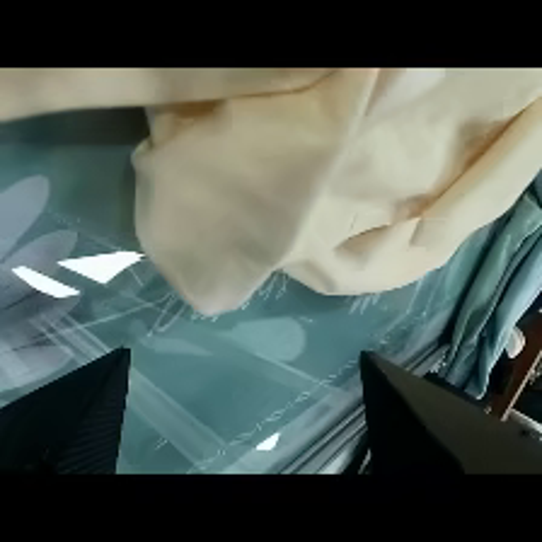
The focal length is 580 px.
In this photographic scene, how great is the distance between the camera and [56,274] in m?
0.168

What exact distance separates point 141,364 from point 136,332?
0.057ft

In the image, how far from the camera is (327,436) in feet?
1.601

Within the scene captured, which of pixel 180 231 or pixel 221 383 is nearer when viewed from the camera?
pixel 180 231

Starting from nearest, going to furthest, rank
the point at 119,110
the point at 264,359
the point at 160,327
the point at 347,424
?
the point at 119,110 → the point at 160,327 → the point at 264,359 → the point at 347,424

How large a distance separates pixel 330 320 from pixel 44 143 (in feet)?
0.824

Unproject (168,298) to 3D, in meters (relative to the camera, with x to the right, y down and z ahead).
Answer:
(-0.031, 0.007, 0.216)

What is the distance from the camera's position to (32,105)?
134mm

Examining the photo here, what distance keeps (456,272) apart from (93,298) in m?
0.495

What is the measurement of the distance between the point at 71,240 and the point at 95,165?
0.023 meters

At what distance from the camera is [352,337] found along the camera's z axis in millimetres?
421

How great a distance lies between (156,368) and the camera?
0.231 metres

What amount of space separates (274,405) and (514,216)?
43.2cm

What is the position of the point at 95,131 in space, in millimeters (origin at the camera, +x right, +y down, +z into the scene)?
(-42, -40, 157)

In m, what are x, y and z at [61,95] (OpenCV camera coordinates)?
(-0.045, -0.044, 0.137)

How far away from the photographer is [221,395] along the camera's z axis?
0.289 m

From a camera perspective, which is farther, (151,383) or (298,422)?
(298,422)

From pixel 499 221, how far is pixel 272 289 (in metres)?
0.462

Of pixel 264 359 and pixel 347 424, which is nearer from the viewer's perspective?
pixel 264 359

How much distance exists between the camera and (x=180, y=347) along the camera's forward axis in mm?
237

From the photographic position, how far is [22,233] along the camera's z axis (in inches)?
6.01

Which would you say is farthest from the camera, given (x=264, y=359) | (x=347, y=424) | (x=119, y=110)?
(x=347, y=424)

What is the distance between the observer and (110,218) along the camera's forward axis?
17.6 centimetres
